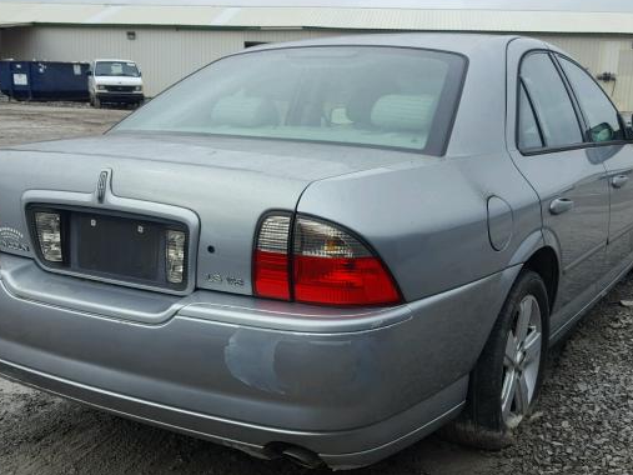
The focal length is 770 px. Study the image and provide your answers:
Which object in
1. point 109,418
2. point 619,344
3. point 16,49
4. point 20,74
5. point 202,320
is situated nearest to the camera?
point 202,320

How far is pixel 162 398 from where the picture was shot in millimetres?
2231

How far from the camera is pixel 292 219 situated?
2.08m

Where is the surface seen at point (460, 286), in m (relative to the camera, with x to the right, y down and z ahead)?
(0.44, 0.15, 2.38)

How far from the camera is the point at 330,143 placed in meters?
2.77

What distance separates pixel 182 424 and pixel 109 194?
714 mm

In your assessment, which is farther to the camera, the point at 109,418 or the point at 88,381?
the point at 109,418

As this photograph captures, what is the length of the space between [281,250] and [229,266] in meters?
0.17

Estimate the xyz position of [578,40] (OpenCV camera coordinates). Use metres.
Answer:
(12.33, -9.25, 36.35)

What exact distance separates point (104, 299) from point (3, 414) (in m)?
1.19

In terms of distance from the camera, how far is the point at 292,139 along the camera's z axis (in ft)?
9.32

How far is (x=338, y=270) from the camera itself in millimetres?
2079

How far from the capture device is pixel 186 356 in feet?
7.07

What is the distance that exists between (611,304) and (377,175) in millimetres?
3169

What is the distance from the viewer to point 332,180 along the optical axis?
2.15m

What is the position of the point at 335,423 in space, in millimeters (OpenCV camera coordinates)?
(51, 506, 2107)

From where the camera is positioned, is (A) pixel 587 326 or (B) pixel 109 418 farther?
(A) pixel 587 326

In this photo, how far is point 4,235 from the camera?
2.61m

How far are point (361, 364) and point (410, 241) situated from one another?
375 millimetres

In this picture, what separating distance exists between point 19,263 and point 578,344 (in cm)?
290

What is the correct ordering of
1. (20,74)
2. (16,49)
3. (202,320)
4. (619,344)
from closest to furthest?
(202,320) < (619,344) < (20,74) < (16,49)

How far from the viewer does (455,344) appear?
2.41m
